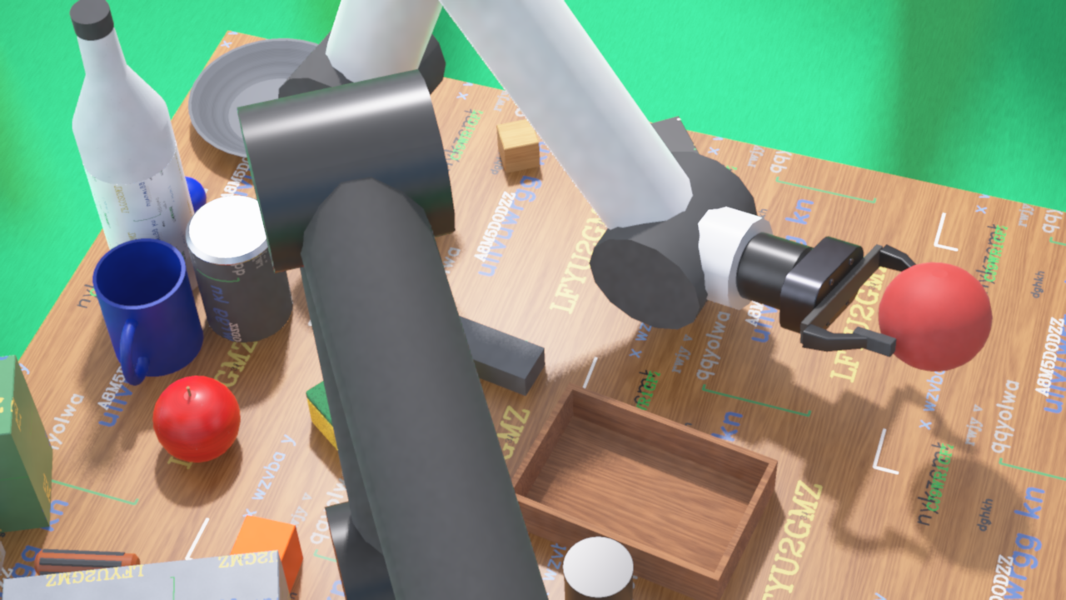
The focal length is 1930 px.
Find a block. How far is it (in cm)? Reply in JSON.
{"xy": [504, 357], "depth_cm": 157.8}
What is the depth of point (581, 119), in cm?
146.3
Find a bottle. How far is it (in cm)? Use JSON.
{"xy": [127, 142], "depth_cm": 151.0}
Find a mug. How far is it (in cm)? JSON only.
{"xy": [153, 326], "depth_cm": 155.7}
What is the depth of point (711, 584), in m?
1.427
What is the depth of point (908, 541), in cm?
148.1
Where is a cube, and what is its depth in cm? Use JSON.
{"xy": [518, 146], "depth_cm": 171.6}
